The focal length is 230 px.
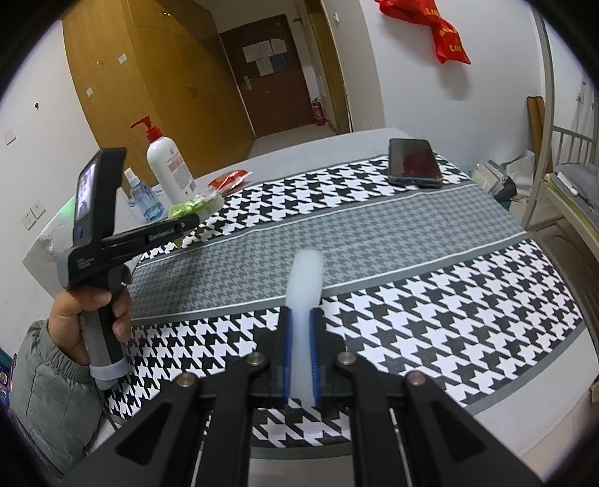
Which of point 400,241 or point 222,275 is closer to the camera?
point 400,241

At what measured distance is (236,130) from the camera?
2.544 meters

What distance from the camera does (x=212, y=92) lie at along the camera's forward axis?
1.889m

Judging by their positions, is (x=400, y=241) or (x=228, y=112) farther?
(x=228, y=112)

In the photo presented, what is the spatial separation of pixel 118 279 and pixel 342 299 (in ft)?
0.674

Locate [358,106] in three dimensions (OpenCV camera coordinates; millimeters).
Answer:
(439, -1113, 1428)

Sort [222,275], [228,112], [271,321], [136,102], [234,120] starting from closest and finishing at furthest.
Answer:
1. [271,321]
2. [222,275]
3. [136,102]
4. [228,112]
5. [234,120]

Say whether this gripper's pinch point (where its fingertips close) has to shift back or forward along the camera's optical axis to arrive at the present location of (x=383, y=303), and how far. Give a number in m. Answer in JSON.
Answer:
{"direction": "forward", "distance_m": 0.042}

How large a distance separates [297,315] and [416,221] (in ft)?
0.571

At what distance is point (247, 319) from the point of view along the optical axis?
19.2cm

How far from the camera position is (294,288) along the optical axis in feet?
0.459

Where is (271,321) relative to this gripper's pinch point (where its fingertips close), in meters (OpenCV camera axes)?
(-0.025, 0.019, 0.057)

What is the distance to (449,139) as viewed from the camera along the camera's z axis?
109.7 cm

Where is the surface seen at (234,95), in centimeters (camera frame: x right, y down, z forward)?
(-95.3, -233.0, 266.3)

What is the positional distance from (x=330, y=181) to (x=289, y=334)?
0.271 m

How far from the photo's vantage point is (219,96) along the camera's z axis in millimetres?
2088

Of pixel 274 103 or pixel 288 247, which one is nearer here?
pixel 288 247

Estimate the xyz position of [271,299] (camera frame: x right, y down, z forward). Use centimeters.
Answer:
(-2.5, 4.0, 20.2)

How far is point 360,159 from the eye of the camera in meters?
0.353

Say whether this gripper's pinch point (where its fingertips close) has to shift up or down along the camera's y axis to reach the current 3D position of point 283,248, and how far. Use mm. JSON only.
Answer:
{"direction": "up", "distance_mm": 43}

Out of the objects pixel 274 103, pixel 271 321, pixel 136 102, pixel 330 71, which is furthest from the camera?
pixel 274 103

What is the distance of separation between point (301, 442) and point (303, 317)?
8.7 cm

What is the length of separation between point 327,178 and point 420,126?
1.187 meters

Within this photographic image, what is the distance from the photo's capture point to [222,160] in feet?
6.506

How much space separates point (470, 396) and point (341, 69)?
2.099 metres

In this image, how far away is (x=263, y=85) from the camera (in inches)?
112.80

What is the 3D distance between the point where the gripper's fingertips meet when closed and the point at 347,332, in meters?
0.052
